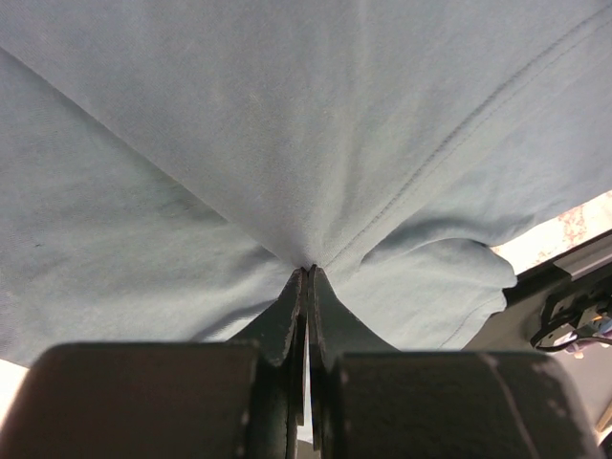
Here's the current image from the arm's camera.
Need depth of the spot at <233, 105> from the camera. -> Approximately 139 millimetres.
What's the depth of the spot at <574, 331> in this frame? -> Somewhere near 410 millimetres.
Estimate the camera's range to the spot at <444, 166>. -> It's 192 millimetres away.
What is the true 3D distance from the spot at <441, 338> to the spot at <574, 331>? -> Somewhere around 224 millimetres.
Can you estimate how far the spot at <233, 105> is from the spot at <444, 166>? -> Close to 111 millimetres.
